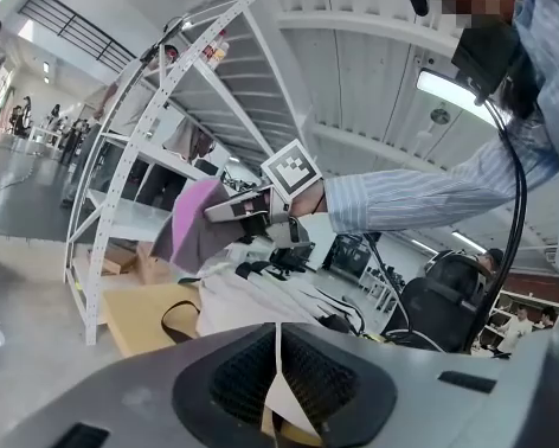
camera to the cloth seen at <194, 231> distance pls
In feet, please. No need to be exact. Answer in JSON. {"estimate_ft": 1}
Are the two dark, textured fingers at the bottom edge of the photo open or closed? Their tips look close together, but I can't tell for sure whether they're fully closed.
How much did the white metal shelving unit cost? I can't tell what the shelving unit cost from a photo.
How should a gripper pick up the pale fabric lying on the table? Pinch a loose fold of it and lift slowly, so it doesn't snag on the things around it.
